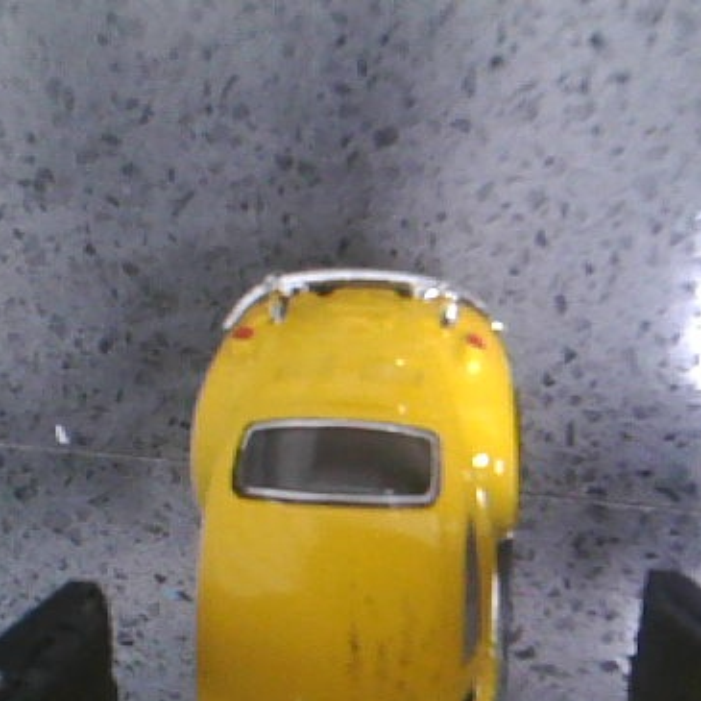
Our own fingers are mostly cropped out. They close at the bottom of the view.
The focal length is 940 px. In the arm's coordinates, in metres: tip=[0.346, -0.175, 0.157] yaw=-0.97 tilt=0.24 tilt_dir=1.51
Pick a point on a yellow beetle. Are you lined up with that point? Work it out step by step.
Yellow beetle: pixel (356, 459)
Spot straight below the gripper: (361, 691)
Gap right in the picture ≈ -0.002 m
Gap up in the picture ≈ 0.028 m
Picture right, in the arm's axes = (cos(yaw), sin(yaw)) = (cos(-0.97), sin(-0.97)) = (0.565, -0.825)
Picture up, in the arm's axes = (-sin(yaw), cos(yaw)) = (0.825, 0.565)
Move = gap right × picture right + gap up × picture up = -0.002 × (0.565, -0.825) + 0.028 × (0.825, 0.565) = (0.022, 0.017) m
New position = tip + move = (0.346, -0.175) + (0.022, 0.017) = (0.368, -0.158) m
Distance to move = √(0.022² + 0.017²) = 0.028 m
Lined up (within 0.02 m)? 0.028 ≥ 0.02, so no
